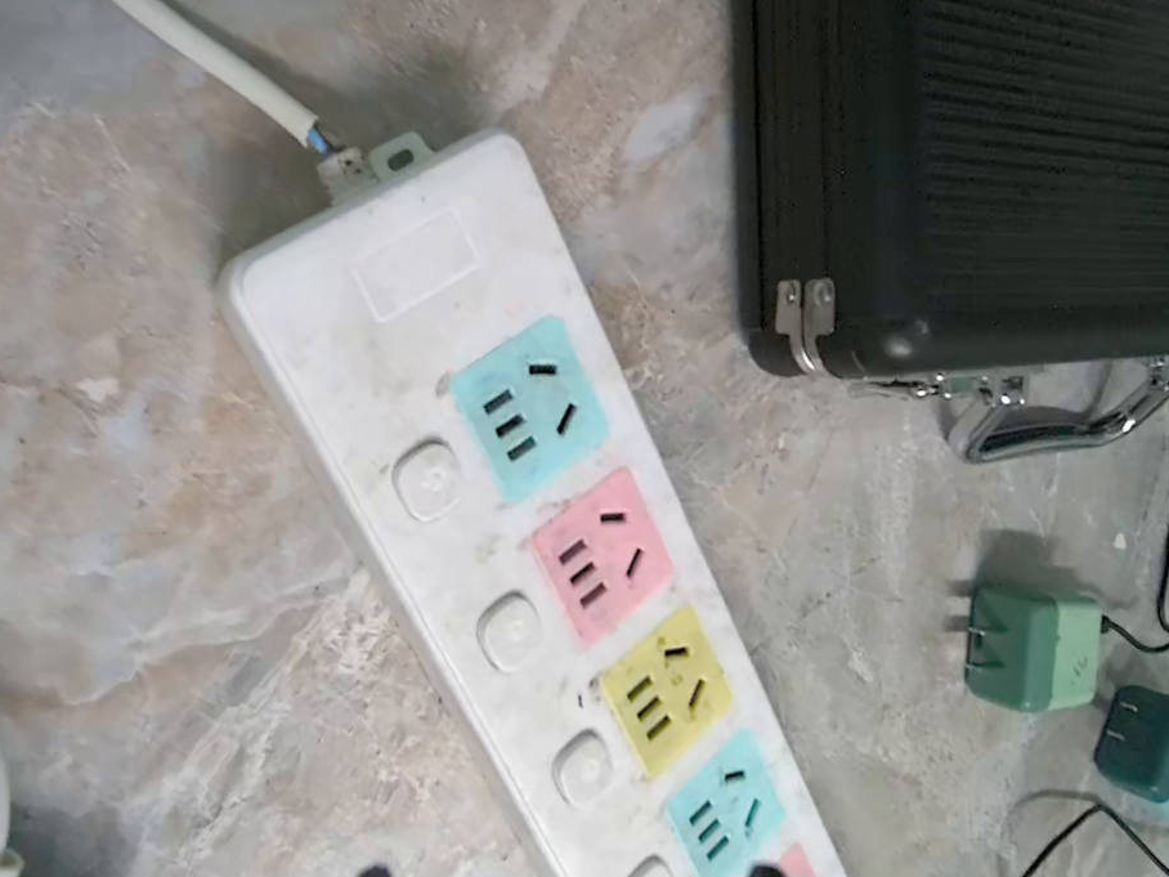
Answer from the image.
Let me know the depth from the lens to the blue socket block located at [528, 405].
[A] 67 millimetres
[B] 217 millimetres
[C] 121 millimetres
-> B
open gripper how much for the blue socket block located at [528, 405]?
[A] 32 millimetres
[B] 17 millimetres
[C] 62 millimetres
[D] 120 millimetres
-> A
